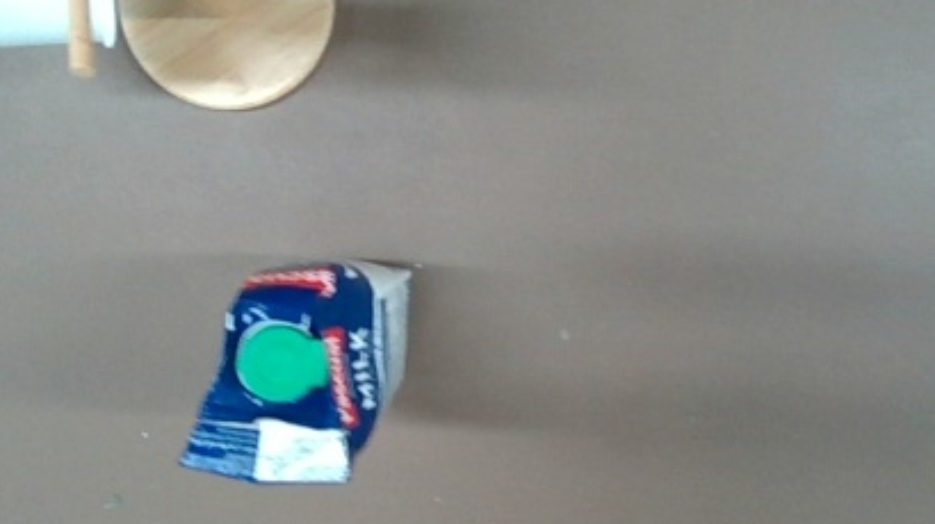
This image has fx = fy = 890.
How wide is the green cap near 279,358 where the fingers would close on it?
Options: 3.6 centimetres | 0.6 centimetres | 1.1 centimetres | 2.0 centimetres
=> 3.6 centimetres
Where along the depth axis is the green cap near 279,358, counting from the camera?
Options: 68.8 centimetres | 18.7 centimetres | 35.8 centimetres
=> 35.8 centimetres
